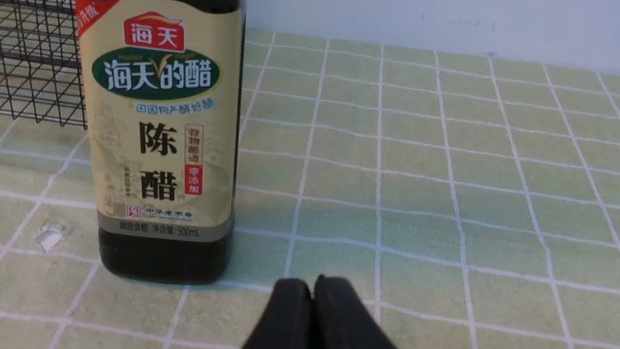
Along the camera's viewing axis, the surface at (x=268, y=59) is 21.2 in out.
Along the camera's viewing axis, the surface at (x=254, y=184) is 15.7 in out.
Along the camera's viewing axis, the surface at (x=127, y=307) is 12.1 in out.
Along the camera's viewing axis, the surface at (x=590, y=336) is 13.4 in out.
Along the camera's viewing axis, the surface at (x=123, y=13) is 8.8 in out.
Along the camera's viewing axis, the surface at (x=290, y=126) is 18.0 in out.
